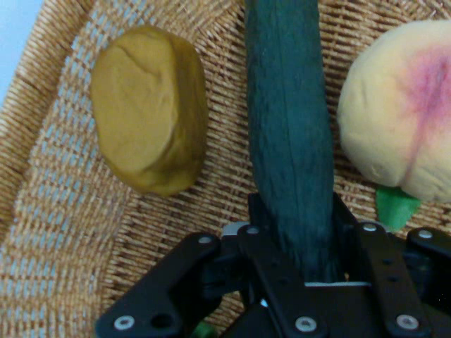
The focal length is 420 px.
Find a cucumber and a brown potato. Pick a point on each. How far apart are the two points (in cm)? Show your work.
Cucumber: pixel (285, 105), depth ≈ 17.5 cm
Brown potato: pixel (152, 108), depth ≈ 20.3 cm
Gap across the image ≈ 5.9 cm
Depth gap = 20.3 - 17.5 = 2.8 cm
Straight-line distance = √(gap across the image² + depth gap²) = √(5.9² + 2.8²) = 6.5 cm
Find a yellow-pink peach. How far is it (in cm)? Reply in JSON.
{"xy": [402, 120], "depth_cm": 16.4}
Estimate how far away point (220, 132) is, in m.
0.250
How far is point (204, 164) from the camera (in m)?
0.246
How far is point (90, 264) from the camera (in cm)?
24.6
